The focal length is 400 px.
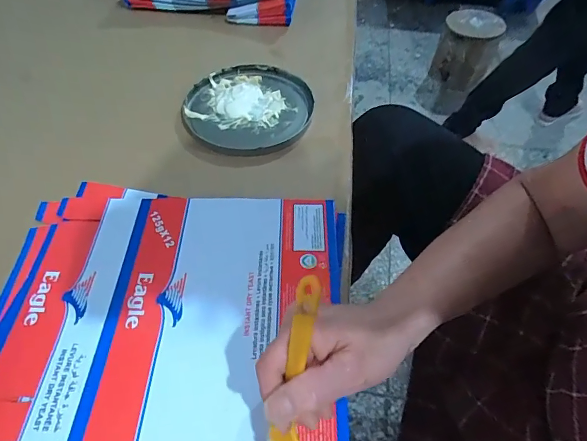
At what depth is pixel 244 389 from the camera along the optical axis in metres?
0.307

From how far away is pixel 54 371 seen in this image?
0.313 meters

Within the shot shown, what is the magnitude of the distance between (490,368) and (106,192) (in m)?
0.429

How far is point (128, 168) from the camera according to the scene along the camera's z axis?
92.4 centimetres

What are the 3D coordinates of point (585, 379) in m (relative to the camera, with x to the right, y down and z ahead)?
(0.230, 0.126, 0.337)

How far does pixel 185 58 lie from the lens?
659mm

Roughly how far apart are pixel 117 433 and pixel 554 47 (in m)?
1.560

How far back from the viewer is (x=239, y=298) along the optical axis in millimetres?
354

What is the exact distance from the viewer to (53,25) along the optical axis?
2.711 ft

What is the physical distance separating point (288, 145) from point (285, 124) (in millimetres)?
40

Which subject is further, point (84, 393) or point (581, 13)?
point (581, 13)

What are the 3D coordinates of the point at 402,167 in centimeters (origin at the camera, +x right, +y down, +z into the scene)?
(14.0, -6.9, 53.2)

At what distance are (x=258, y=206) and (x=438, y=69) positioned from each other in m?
1.624

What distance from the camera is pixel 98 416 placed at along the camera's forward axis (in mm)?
293

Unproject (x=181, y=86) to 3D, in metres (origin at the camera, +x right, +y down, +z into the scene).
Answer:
(-0.204, -0.243, 0.717)

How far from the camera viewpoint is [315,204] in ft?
1.373

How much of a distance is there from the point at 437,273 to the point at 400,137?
266 millimetres

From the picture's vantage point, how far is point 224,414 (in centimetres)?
29.7

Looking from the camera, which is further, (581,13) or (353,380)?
(581,13)

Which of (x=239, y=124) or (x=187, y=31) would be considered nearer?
(x=239, y=124)

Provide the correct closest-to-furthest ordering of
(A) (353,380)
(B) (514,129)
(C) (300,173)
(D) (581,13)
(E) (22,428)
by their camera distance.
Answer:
(A) (353,380) → (E) (22,428) → (C) (300,173) → (D) (581,13) → (B) (514,129)

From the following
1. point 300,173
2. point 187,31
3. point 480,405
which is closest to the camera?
point 480,405

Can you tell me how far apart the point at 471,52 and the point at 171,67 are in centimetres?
150.1
